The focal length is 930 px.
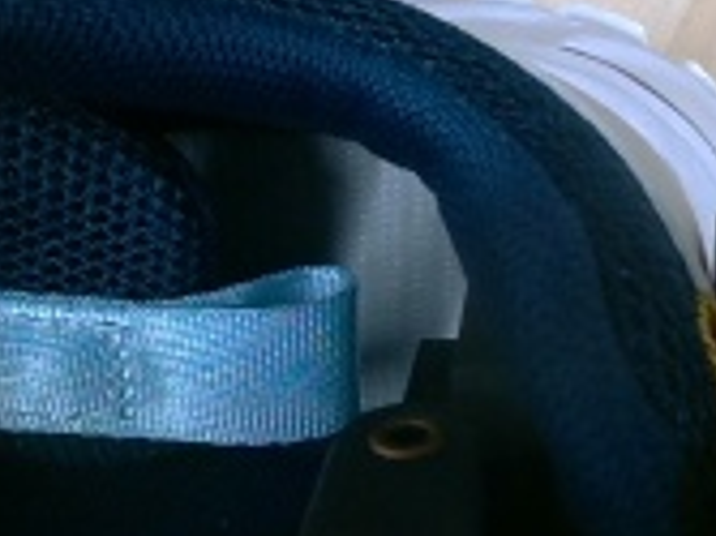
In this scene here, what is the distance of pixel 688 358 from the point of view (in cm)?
7.7

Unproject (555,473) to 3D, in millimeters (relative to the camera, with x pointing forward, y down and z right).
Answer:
(77, 17, 17)

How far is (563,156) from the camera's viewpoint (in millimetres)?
84

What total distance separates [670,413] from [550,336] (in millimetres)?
12

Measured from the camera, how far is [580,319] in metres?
0.077

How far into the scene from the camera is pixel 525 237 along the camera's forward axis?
8.1 cm

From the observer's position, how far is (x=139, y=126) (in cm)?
10.3

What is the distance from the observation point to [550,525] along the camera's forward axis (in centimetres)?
7.8

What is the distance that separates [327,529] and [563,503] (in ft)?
0.071

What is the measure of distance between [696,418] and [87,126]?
68 millimetres

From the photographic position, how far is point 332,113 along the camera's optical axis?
91 millimetres

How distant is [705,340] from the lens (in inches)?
3.14

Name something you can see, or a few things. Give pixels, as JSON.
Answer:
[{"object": "navy mesh collar", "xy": [285, 40]}]

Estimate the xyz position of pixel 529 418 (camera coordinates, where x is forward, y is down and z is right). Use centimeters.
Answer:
(8.0, 1.3, 1.5)
